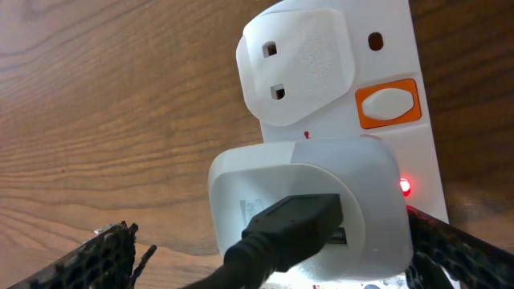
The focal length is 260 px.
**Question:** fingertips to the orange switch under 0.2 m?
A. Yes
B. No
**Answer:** A. Yes

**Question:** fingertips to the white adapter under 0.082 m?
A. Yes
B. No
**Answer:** A. Yes

